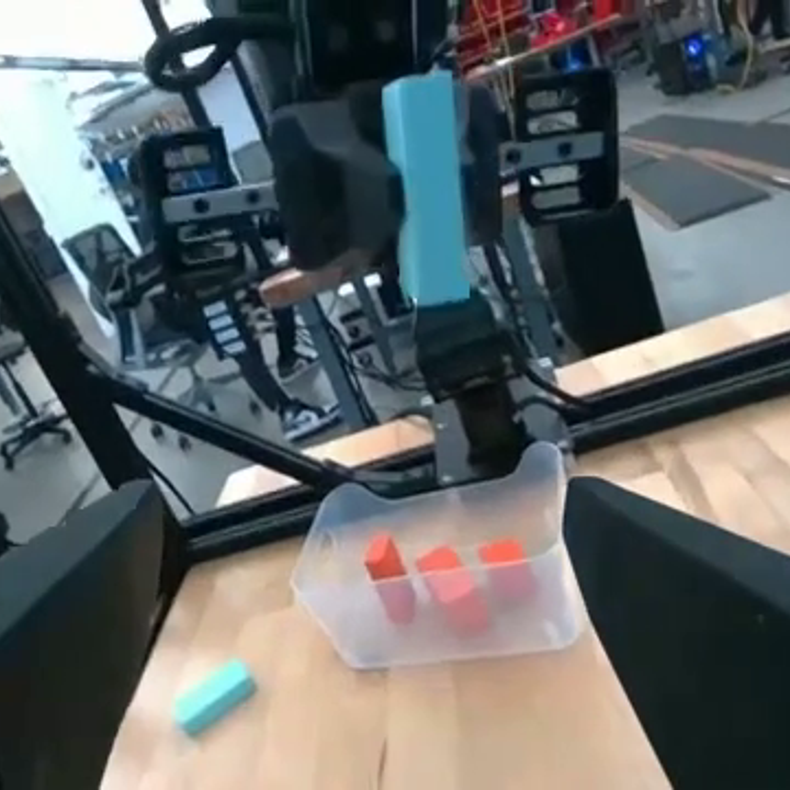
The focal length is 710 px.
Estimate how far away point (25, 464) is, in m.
4.272
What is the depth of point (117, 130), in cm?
507.4
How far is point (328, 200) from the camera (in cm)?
26.3
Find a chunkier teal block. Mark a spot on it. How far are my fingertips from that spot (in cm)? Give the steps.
Where the fingertips would meet: pixel (377, 510), depth ≈ 10.9 cm
Chunkier teal block: pixel (227, 687), depth ≈ 53.8 cm
Ahead = object depth − fingertip depth = 53.8 − 10.9 = 42.9 cm
Right of the fingertips ≈ -7.3 cm
Down from the fingertips ≈ 20.9 cm
Total distance = √(ahead² + right² + down²) = √(42.9² + (-7.3)² + 20.9²) = 48.3 cm
